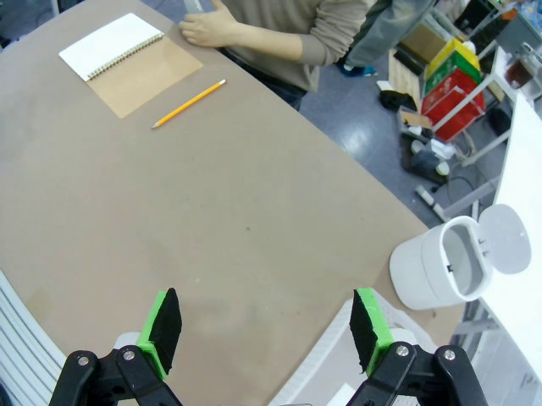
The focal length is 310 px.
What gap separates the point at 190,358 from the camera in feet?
1.292

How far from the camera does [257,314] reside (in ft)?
1.446

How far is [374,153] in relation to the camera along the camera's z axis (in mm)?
1780

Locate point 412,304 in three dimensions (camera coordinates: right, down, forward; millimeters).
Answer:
(247, 168, 488)

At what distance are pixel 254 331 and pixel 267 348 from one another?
0.110 ft

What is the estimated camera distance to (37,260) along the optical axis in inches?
14.82

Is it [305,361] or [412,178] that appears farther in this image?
[412,178]

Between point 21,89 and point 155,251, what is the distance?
1.571 feet

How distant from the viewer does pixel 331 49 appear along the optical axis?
641 millimetres

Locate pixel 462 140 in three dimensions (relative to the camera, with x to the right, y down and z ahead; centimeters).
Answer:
(152.5, -55.3, 209.7)

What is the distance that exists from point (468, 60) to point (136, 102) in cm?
255.7

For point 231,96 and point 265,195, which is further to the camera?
point 231,96

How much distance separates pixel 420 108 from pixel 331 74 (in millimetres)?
733

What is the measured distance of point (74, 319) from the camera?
36.6cm

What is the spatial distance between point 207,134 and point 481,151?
81.81 inches

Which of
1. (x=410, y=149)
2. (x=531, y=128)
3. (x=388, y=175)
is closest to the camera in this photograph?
(x=531, y=128)

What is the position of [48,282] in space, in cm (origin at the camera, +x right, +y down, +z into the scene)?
(-33.8, 11.0, 37.2)

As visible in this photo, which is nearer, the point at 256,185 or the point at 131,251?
the point at 131,251

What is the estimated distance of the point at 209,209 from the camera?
48.0 centimetres

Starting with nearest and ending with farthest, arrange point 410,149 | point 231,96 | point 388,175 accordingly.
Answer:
1. point 231,96
2. point 388,175
3. point 410,149

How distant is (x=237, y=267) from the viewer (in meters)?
0.459

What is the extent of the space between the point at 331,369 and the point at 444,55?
2666 millimetres

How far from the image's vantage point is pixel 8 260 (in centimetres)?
36.0
